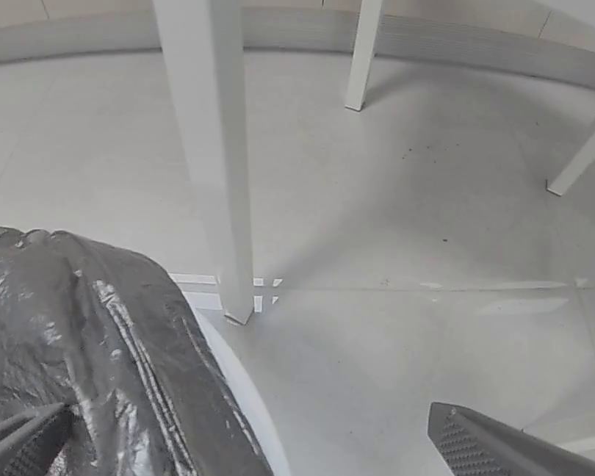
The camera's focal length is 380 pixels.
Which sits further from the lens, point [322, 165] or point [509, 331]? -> I think point [322, 165].
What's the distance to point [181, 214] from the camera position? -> It's roughly 448 mm from the lens.
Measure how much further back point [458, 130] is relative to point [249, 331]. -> My estimate is 182 mm.
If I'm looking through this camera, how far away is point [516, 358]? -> Approximately 389 mm.
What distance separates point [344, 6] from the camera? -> Roughly 524 mm from the viewpoint.
